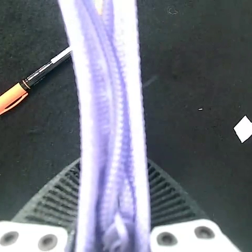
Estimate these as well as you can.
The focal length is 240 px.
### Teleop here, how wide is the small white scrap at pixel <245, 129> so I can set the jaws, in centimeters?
Approximately 2.2 cm.

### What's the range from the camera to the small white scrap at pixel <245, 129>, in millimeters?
Estimated at 265 mm.

